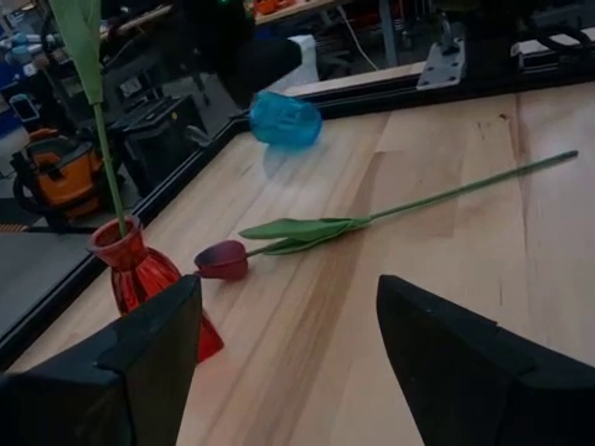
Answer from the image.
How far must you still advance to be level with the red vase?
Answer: 13.5 centimetres forward.
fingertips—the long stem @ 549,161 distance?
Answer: That's about 33.6 centimetres.
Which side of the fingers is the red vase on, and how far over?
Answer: Looks like 8.4 centimetres to the left.
